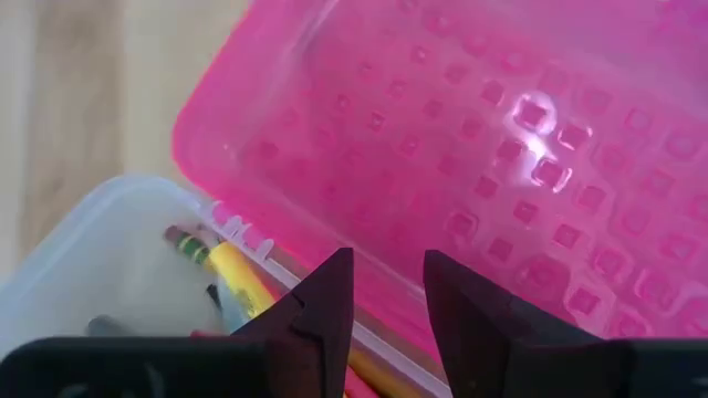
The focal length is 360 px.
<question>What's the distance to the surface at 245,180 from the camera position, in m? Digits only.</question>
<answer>0.143</answer>
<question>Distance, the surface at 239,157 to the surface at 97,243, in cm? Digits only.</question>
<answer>6.8</answer>
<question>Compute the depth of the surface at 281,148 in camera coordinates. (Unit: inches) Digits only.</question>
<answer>5.7</answer>
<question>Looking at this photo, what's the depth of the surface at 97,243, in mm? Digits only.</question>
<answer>146</answer>
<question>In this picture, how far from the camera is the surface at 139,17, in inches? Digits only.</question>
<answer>6.8</answer>
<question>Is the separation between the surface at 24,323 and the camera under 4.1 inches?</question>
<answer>no</answer>
